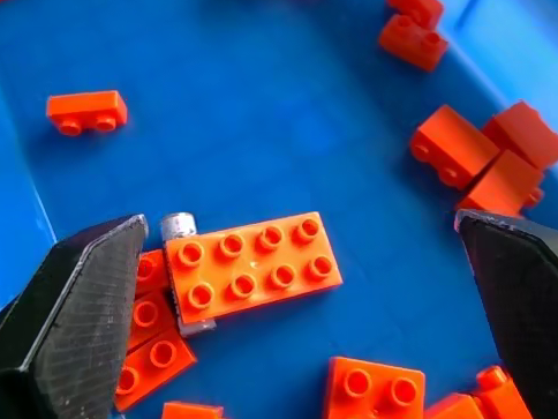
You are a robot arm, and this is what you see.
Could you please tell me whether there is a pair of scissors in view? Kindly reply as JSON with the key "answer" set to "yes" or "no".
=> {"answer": "no"}
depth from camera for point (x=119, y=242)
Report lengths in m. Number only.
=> 0.08
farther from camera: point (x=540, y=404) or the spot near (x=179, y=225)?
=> spot near (x=179, y=225)
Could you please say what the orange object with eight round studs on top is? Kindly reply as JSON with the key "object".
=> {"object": "toy building brick"}
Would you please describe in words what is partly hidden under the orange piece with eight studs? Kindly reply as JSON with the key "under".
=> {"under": "a silver, roughly cylindrical object"}
